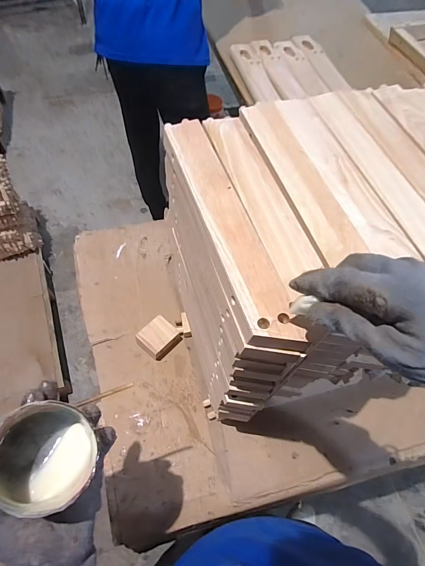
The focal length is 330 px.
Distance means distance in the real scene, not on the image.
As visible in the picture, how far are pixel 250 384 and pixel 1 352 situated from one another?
124.4cm

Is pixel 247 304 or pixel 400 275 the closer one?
pixel 400 275

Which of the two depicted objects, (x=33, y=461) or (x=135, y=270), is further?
(x=135, y=270)

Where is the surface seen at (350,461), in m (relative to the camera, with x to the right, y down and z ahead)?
(0.225, 0.294, 0.503)

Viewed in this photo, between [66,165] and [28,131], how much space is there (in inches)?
14.74

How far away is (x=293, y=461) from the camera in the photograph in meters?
0.499

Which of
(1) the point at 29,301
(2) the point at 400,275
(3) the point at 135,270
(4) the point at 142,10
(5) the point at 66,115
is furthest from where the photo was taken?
(5) the point at 66,115

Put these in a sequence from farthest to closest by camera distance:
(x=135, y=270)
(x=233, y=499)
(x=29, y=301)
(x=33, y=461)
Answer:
(x=29, y=301), (x=135, y=270), (x=233, y=499), (x=33, y=461)

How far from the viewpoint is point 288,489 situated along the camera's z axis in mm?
479

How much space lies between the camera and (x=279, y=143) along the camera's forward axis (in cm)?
38.9

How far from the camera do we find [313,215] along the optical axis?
33.2 cm

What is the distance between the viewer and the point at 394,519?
3.602ft

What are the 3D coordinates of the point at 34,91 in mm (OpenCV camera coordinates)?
(-1120, -1166, 2191)

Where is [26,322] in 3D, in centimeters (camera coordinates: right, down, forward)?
(-74.9, 17.1, 127.5)

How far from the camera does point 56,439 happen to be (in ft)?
0.879

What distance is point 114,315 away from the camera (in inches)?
24.93

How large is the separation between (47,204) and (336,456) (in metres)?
1.824

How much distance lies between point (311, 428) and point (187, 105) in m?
1.031

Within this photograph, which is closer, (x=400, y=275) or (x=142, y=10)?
(x=400, y=275)

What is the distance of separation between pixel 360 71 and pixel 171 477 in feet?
4.298

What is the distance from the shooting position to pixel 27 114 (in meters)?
2.130

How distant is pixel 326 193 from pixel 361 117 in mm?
143

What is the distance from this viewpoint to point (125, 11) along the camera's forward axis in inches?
37.58
